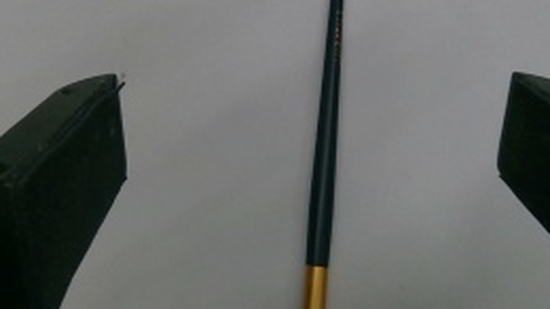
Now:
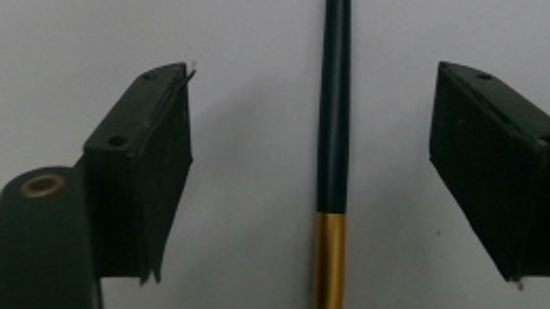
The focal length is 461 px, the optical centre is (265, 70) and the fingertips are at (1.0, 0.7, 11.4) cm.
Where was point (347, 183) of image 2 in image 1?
[332, 236]
